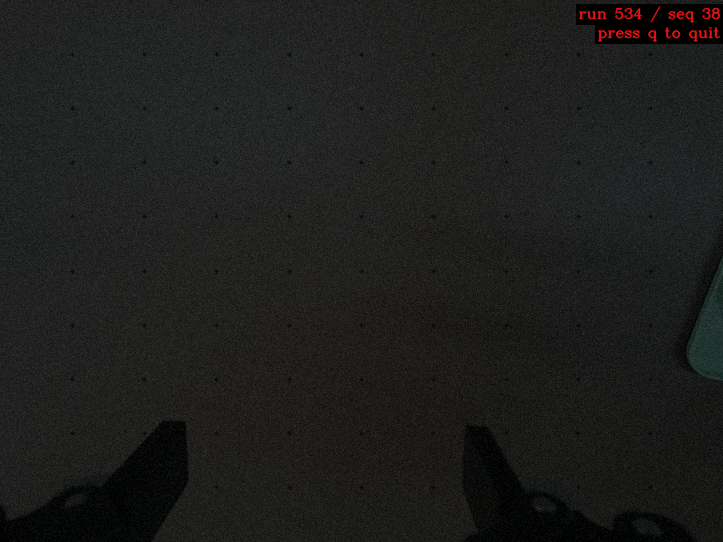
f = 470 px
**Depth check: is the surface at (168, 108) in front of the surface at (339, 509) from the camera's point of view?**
Yep

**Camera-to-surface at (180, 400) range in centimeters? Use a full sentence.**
The camera depth at the surface at (180, 400) is 58.2 centimeters.

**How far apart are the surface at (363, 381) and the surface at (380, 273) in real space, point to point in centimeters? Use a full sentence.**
A string stretched from the surface at (363, 381) to the surface at (380, 273) would measure 13.6 centimeters.

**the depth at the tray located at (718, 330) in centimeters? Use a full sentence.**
The distance from the camera to the tray located at (718, 330) is 54.3 centimeters.

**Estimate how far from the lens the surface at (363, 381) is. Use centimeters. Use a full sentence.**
From the lens, the surface at (363, 381) is about 57.2 centimeters away.

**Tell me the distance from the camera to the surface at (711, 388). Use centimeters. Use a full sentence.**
Looking through the camera, the surface at (711, 388) is about 56.5 centimeters away.

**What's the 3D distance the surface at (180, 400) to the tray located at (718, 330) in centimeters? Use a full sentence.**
The straight-line distance between the surface at (180, 400) and the tray located at (718, 330) is 64.8 centimeters.

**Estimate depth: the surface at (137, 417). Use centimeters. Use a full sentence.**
The camera is separated from the surface at (137, 417) by 58.8 centimeters.

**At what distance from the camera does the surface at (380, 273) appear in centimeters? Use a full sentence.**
From where the picture was taken, the surface at (380, 273) is about 54.5 centimeters away.

